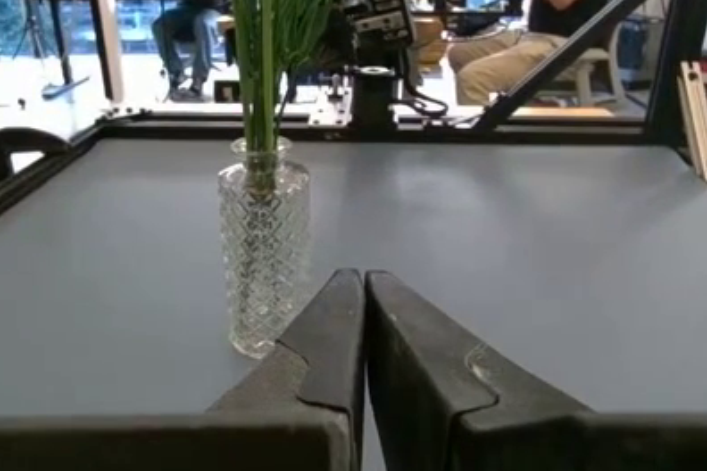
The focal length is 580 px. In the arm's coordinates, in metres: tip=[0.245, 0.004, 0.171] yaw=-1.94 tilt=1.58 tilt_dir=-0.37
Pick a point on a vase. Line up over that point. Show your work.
Vase: at (265, 182)
Going straight down, the gripper lands: below the picture
Gap right in the picture ≈ -0.035 m
Gap up in the picture ≈ 0.219 m
Picture right, in the arm's axes = (cos(yaw), sin(yaw)) = (cos(-1.94), sin(-1.94)) = (-0.361, -0.933)
Picture up, in the arm's axes = (-sin(yaw), cos(yaw)) = (0.933, -0.361)
Move = gap right × picture right + gap up × picture up = -0.035 × (-0.361, -0.933) + 0.219 × (0.933, -0.361) = (0.217, -0.046) m
Target = tip + move = (0.245, 0.004) + (0.217, -0.046) = (0.462, -0.042) m
Length of the move = √(0.217² + (-0.046)²) = 0.222 m
Lined up before moving (within 0.02 m)? 0.222 ≥ 0.02, so no
